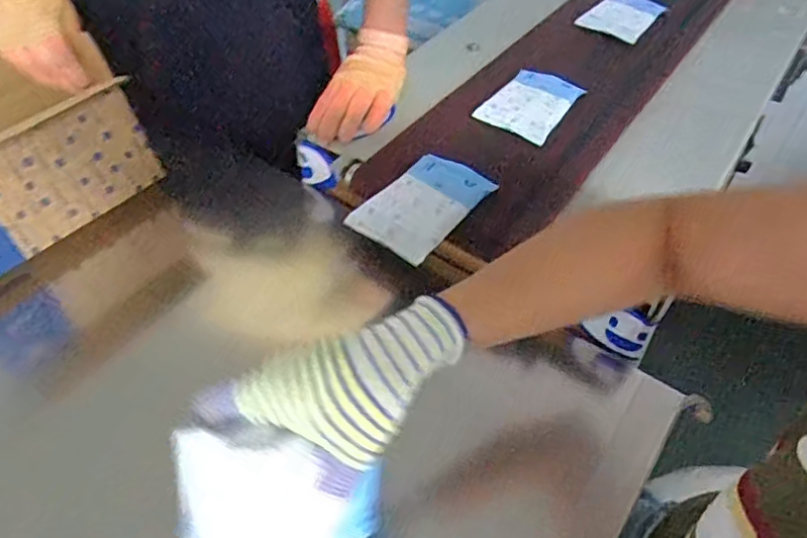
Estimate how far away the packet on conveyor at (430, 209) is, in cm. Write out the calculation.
Edge pixels: (344, 223), (497, 186)
Actual span ≈ 15.3 cm
Apparent span = √((497 - 344)² + (223 - 186)²) = 157 px
Focal length ≈ 600 px
Depth = focal length · actual span / apparent span = 600 · 15.3 / 157 = 58.5 cm
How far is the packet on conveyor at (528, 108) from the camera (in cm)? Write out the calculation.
Edge pixels: (471, 116), (586, 91)
Actual span ≈ 14.0 cm
Apparent span = √((586 - 471)² + (116 - 91)²) = 118 px
Depth = focal length · actual span / apparent span = 600 · 14.0 / 118 = 71.2 cm
